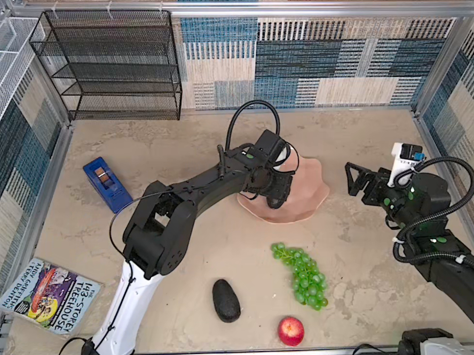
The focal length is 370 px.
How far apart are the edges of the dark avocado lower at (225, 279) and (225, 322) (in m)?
0.086
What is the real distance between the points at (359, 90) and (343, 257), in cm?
57.4
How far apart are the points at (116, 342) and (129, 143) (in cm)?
64.7
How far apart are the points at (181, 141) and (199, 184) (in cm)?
53.2
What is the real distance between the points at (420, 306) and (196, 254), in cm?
53.3
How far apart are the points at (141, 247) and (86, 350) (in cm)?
24.1
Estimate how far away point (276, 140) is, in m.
0.810
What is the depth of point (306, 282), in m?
0.830
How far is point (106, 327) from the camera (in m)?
0.633
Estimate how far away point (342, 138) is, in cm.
116.5
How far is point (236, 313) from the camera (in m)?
0.793
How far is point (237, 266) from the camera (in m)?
0.893
